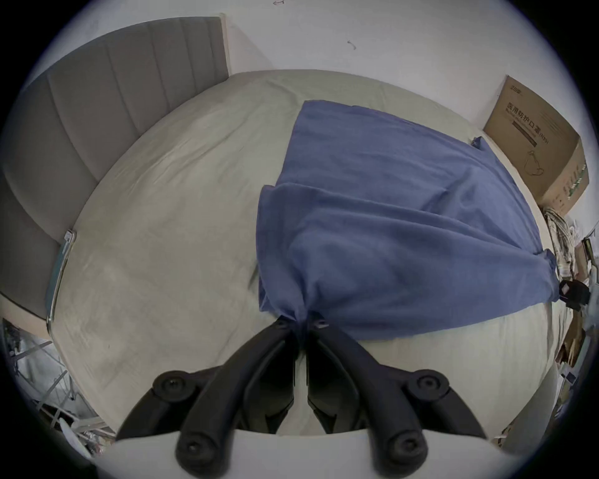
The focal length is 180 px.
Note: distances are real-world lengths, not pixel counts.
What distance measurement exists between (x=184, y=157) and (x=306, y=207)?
0.191m

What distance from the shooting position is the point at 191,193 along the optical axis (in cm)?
16.3

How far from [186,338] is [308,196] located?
15.2cm

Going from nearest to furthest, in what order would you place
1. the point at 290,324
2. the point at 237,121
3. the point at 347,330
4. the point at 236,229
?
the point at 290,324 → the point at 347,330 → the point at 236,229 → the point at 237,121

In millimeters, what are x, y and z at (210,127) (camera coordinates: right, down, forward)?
(-153, -192, 238)

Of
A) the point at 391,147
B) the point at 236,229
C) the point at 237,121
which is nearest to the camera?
the point at 236,229

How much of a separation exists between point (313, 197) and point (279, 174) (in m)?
0.049

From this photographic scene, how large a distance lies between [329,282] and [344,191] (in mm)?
93

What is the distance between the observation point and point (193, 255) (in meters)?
0.131

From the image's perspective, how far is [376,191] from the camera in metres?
0.167

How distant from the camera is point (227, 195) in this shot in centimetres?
16.1

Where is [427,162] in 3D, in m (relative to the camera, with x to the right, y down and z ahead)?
(0.186, -0.114, 0.200)

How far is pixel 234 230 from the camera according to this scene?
0.142 metres

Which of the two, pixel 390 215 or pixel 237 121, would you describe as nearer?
pixel 390 215

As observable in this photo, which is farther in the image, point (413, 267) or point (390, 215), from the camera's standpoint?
point (390, 215)

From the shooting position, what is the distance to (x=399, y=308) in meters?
0.121

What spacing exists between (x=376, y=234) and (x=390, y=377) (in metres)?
0.114

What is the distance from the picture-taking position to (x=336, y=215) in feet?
0.486

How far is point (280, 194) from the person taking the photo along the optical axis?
0.150 meters

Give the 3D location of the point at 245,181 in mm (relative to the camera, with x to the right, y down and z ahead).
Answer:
(-55, -60, 169)

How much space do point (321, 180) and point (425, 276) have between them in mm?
134

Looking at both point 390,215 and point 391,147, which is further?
point 391,147

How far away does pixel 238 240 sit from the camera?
0.138 meters
